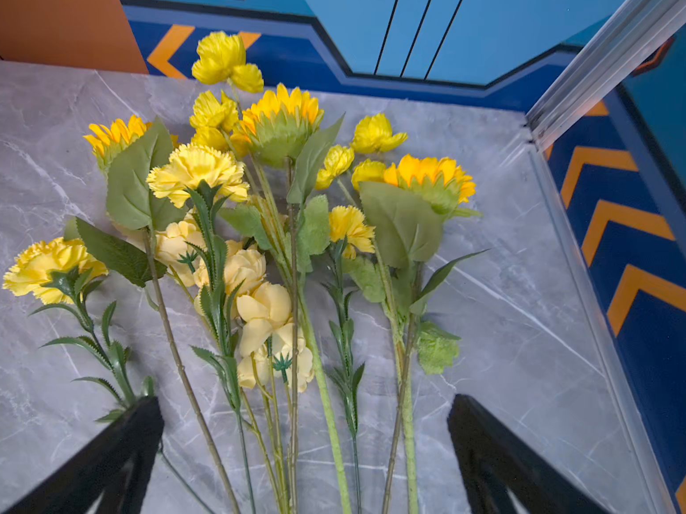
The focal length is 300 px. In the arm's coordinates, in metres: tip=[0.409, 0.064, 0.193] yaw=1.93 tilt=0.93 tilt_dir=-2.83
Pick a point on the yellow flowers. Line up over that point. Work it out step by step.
Yellow flowers: at (257, 213)
Where the gripper would land: (291, 406)
Gap right in the picture: about -0.038 m
Gap up in the picture: about 0.152 m
Picture right, in the arm's axes = (cos(yaw), sin(yaw)) = (cos(1.93), sin(1.93)) = (-0.352, 0.936)
Picture up, in the arm's axes = (-sin(yaw), cos(yaw)) = (-0.936, -0.352)
Move = gap right * picture right + gap up * picture up = -0.038 * (-0.352, 0.936) + 0.152 * (-0.936, -0.352) = (-0.129, -0.089) m
Target = tip + move = (0.409, 0.064) + (-0.129, -0.089) = (0.280, -0.025) m
Distance to move = sqrt((-0.129)^2 + (-0.089)^2) = 0.157 m
Already lined up (within 0.02 m)? 0.157 >= 0.02, so no
